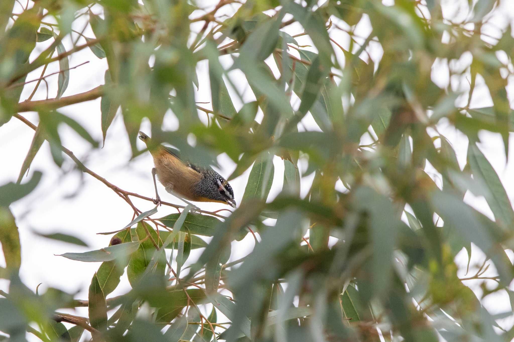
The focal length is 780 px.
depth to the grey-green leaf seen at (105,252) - 662 millimetres.
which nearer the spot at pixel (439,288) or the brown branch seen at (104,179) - The spot at pixel (439,288).
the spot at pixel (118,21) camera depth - 539 millimetres.
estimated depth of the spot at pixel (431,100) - 506 millimetres.
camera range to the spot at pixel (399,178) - 492 millimetres.
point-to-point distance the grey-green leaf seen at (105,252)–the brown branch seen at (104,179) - 113 millimetres.
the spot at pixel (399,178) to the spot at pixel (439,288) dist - 75 millimetres.
